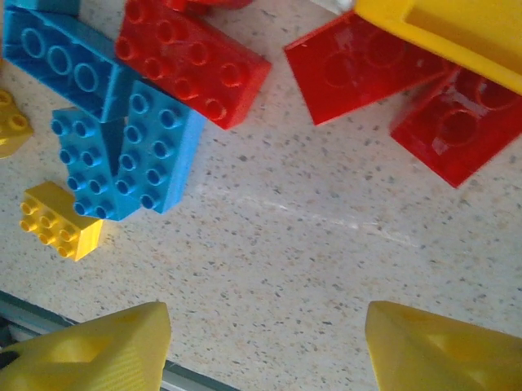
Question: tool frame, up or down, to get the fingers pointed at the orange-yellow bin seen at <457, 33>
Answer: up

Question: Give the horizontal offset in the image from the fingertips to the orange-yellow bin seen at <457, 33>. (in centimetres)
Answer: 5.3 centimetres to the right

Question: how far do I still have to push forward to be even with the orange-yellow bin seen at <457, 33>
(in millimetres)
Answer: 31 millimetres

